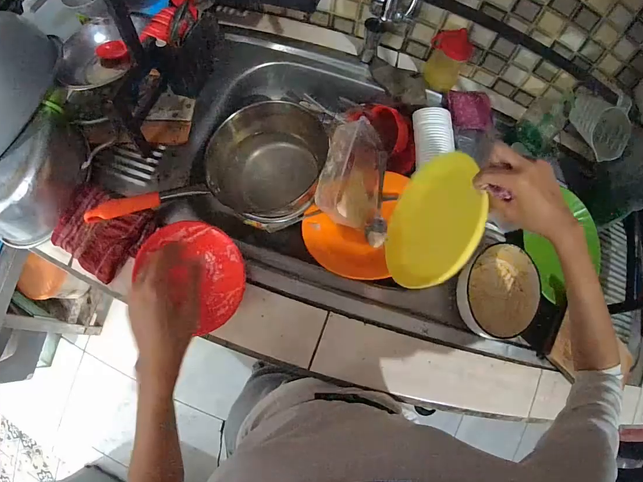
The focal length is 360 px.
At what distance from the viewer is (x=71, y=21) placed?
43.3 cm

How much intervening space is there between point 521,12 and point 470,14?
0.096 meters

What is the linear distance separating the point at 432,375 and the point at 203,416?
105.3 cm

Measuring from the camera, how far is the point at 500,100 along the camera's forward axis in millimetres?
654

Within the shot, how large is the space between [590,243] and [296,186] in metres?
0.600

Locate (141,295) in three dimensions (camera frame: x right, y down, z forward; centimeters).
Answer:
(-16.4, 5.3, 29.9)

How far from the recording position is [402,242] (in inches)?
19.56

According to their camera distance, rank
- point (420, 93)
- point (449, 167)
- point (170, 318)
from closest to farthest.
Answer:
point (170, 318) → point (449, 167) → point (420, 93)

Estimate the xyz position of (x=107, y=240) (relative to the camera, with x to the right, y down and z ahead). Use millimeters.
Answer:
(-317, 3, 467)

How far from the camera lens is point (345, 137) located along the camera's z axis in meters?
0.558

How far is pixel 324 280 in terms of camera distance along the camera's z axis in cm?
53.0

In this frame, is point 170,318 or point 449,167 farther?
point 449,167

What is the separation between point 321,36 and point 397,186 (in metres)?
0.335

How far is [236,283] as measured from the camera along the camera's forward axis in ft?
1.444

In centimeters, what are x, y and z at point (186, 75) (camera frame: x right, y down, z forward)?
(-22.8, -28.7, 54.2)

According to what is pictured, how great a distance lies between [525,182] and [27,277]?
133.1 cm

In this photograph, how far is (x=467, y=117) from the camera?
2.014ft

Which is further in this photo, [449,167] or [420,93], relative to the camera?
[420,93]

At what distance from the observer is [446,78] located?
1.957 ft

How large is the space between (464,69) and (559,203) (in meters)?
0.422

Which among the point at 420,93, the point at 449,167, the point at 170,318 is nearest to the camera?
the point at 170,318

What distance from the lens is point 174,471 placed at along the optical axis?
0.326m
